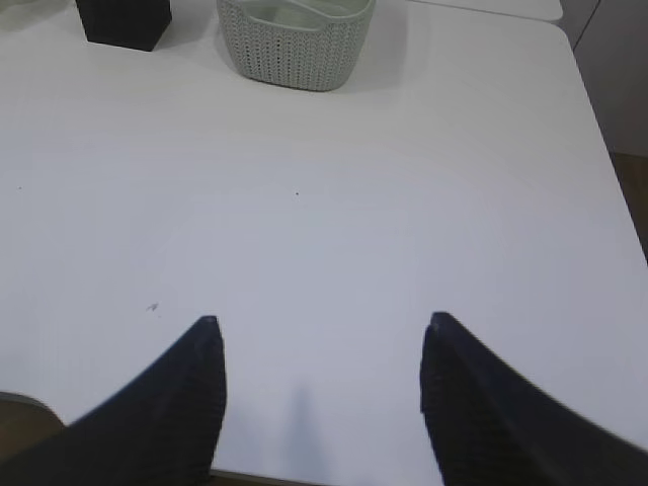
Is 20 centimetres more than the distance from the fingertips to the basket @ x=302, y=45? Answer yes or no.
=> no
